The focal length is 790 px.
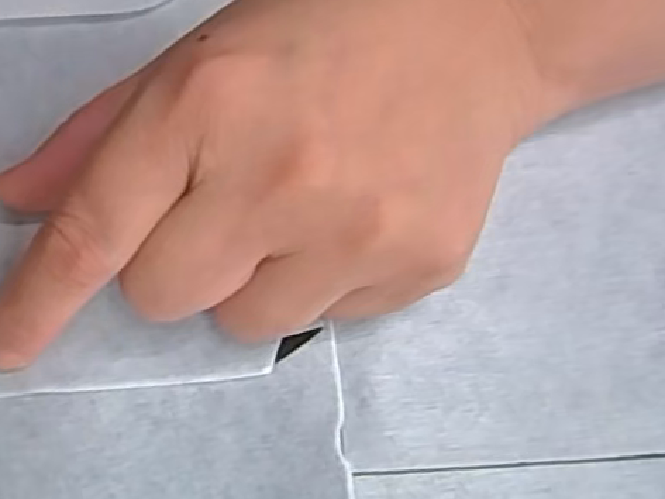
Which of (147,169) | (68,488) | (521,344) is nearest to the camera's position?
(147,169)

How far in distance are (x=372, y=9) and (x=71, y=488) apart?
0.425 feet

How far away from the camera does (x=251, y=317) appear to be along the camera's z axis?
178 millimetres

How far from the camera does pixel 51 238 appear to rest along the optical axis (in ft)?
0.53

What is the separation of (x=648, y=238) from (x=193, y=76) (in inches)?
5.20

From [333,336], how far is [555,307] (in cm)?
5.8

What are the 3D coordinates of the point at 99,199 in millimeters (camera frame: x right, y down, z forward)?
(-48, -10, 158)

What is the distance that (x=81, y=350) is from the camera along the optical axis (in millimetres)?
192

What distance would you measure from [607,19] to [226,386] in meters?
0.12

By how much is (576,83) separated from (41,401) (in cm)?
15.2

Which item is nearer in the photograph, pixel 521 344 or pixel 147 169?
pixel 147 169

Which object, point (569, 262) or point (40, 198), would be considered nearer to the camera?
point (40, 198)

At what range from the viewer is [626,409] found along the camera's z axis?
20.4 centimetres

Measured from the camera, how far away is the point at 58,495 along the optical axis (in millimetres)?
180

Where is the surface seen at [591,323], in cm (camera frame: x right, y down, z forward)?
(6.4, 1.9, 21.1)

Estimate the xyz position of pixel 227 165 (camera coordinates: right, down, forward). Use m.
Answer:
(-0.021, -0.016, 0.156)

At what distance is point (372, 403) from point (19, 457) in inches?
3.45

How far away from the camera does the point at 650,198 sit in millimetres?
227

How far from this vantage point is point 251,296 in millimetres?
174

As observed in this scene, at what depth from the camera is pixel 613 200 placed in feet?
0.74

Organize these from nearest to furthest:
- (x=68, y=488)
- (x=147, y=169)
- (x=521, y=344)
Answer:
(x=147, y=169), (x=68, y=488), (x=521, y=344)

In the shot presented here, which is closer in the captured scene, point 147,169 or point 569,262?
point 147,169

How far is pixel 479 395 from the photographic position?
20.2cm
